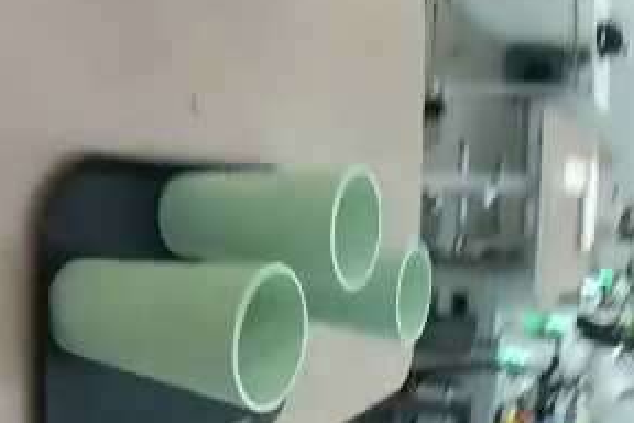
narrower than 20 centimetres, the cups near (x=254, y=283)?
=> yes
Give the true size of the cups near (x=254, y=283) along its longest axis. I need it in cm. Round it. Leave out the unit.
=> 17
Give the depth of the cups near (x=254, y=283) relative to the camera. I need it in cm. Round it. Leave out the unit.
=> 45
